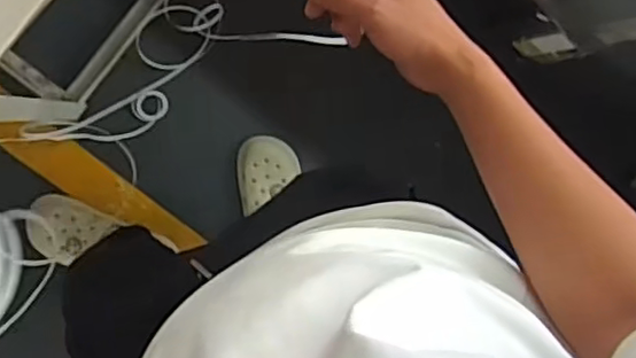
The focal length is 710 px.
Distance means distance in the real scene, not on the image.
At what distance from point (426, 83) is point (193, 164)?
1000 millimetres

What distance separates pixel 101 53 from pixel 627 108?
3.287ft

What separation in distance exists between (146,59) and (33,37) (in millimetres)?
187

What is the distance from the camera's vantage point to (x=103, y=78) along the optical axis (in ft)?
4.038

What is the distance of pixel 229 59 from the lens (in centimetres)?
141.3

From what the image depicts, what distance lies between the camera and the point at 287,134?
1.440 metres

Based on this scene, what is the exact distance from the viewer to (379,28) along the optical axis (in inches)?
19.87

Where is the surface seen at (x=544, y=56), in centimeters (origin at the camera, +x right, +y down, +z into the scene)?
(40.9, -22.1, 126.4)

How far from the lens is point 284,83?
56.06 inches

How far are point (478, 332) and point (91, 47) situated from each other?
1051mm

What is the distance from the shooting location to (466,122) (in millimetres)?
509

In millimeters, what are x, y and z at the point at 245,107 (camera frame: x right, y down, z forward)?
(-147, -146, 1436)

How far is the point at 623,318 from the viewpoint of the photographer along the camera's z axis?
0.418 metres

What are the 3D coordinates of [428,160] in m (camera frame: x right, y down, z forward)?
(0.158, -0.027, 1.006)

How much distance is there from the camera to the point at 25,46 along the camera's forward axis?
1.213 metres

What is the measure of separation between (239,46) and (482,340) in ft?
3.679

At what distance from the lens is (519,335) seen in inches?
15.73

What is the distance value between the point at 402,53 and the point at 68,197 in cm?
88.2
